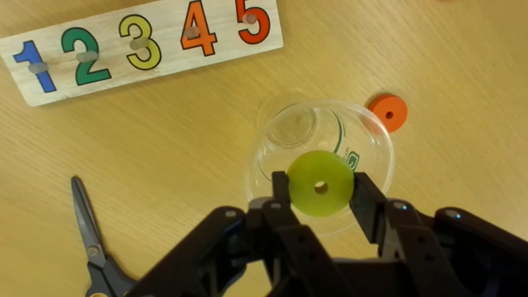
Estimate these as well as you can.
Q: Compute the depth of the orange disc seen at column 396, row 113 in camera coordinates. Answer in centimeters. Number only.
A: 28.6
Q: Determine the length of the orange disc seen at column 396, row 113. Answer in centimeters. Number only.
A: 3.8
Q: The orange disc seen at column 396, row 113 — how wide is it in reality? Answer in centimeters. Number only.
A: 2.7
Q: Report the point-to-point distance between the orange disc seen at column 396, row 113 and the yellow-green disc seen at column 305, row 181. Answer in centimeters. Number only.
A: 16.5
